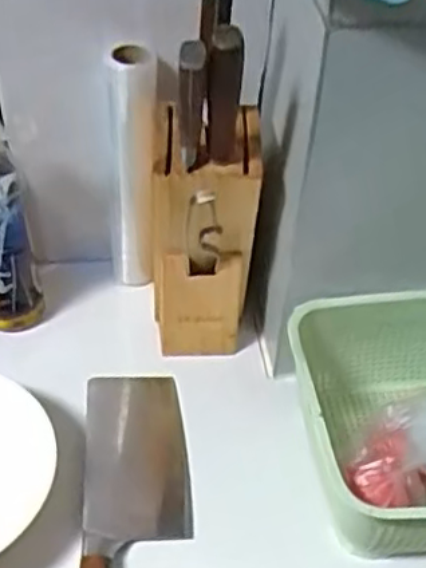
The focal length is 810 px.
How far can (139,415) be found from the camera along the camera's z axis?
76.3 cm

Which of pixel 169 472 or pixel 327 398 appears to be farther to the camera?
pixel 327 398

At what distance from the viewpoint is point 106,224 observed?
858mm

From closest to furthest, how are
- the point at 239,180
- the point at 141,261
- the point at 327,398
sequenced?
the point at 239,180 < the point at 327,398 < the point at 141,261

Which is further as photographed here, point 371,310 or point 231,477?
point 231,477

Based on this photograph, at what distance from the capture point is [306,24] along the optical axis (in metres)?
0.717

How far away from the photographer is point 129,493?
0.691m

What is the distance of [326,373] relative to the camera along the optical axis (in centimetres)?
75.5

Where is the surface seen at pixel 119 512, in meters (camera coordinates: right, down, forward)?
(-0.080, 0.195, 0.674)

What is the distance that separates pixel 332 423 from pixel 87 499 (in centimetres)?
24.8

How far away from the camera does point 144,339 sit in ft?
2.896

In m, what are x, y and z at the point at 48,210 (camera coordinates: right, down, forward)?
(-0.169, -0.073, 0.856)

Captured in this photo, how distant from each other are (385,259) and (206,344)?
19.4 cm

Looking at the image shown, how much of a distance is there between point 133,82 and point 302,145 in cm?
17.5

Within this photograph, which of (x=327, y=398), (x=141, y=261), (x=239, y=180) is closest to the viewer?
(x=239, y=180)

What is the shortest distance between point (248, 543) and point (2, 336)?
334mm

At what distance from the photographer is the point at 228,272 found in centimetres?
76.2

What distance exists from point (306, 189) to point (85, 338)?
0.296m

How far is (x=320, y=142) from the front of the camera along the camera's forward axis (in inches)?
26.31

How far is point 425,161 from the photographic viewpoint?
2.262 ft

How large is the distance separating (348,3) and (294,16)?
0.164 meters

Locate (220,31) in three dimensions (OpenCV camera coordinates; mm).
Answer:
(5, -171, 596)
